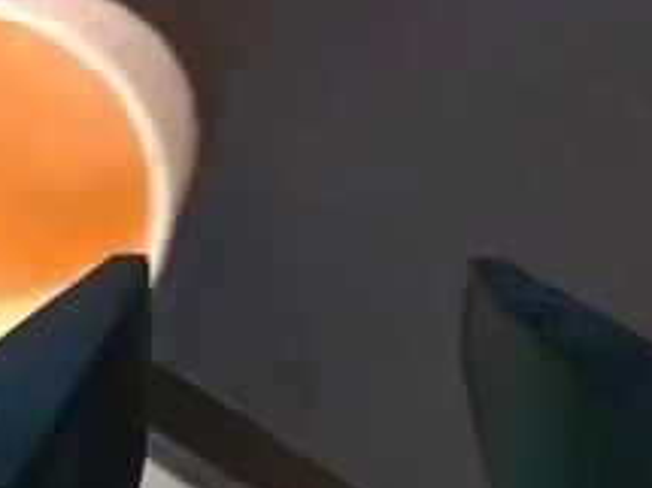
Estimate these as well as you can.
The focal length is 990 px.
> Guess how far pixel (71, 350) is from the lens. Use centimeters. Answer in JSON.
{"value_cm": 8.0}
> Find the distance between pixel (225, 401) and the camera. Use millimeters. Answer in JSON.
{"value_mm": 319}
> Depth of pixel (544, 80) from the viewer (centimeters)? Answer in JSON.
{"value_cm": 28.9}
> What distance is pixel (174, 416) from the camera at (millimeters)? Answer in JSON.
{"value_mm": 310}
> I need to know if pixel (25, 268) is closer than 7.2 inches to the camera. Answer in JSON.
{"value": false}
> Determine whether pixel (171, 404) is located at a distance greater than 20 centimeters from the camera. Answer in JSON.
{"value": true}
